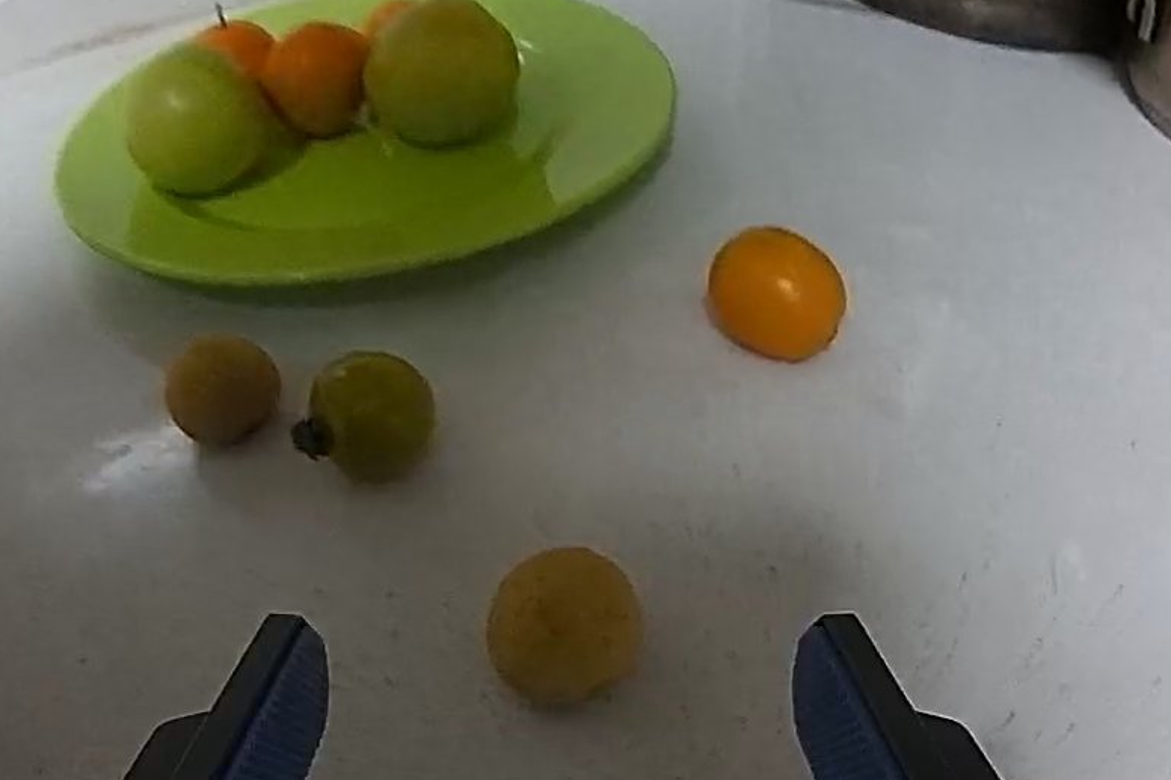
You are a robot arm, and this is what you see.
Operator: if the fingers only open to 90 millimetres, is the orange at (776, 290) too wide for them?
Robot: No
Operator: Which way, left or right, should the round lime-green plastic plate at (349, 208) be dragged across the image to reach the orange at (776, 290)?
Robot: right
